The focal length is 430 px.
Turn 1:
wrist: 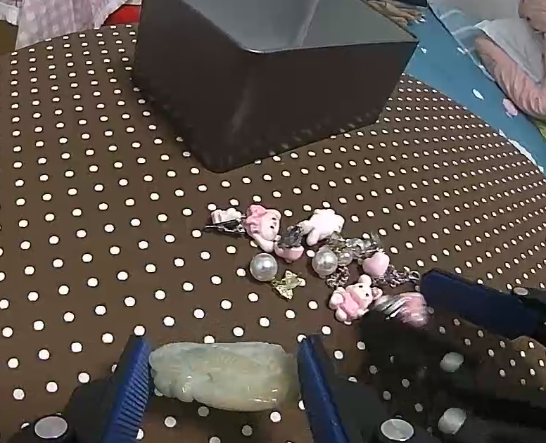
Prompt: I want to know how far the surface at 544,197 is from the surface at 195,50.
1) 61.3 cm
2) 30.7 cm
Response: 2

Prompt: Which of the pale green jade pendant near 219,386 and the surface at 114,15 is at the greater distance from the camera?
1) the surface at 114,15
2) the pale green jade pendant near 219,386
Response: 1

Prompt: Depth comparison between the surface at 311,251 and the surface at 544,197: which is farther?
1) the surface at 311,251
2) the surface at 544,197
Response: 2

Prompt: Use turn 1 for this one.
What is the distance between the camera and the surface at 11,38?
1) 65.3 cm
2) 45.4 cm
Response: 1

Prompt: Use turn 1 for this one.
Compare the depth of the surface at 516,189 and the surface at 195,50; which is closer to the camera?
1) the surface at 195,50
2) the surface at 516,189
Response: 1

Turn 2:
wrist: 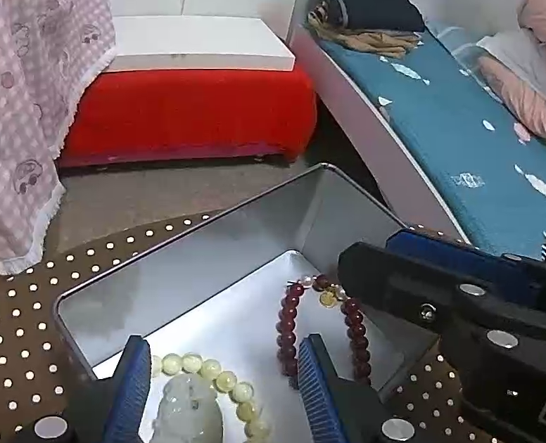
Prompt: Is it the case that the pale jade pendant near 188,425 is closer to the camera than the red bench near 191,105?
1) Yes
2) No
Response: 1

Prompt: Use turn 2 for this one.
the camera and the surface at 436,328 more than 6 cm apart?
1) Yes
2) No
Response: 1

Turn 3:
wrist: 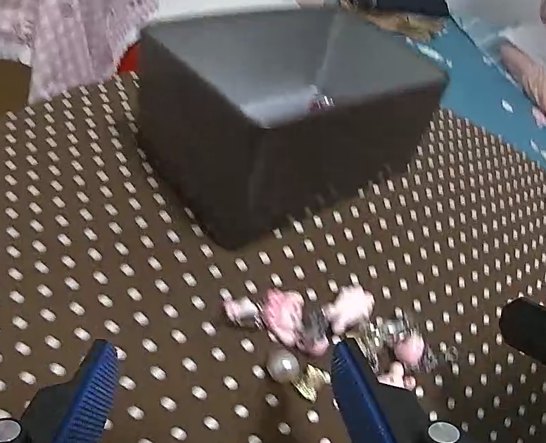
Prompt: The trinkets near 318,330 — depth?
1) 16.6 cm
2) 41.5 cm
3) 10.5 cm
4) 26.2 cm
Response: 1

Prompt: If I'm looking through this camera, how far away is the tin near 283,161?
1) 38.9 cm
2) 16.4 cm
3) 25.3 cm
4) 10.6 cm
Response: 2

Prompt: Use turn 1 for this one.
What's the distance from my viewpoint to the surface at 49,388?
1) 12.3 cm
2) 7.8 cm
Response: 1

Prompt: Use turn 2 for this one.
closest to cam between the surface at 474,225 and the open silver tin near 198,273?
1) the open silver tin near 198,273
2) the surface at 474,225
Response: 1

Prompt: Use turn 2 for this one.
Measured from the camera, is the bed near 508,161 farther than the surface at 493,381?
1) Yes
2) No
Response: 1

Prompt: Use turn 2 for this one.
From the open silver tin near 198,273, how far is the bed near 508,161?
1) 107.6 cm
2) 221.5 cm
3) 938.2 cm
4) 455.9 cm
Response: 1

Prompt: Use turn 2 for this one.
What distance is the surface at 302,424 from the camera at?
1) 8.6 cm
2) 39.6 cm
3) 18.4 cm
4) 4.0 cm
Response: 3

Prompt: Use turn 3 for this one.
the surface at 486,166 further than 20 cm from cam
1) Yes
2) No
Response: 1

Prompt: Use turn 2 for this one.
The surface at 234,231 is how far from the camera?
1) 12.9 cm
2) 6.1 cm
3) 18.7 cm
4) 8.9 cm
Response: 3

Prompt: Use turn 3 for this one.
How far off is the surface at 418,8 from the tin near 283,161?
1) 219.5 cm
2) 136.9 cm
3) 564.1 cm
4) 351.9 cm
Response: 2

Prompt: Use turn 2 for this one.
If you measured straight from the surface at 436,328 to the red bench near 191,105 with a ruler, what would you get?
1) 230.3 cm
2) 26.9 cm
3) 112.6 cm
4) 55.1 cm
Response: 3

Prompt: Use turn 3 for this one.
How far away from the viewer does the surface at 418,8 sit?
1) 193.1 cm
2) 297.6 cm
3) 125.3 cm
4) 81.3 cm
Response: 3

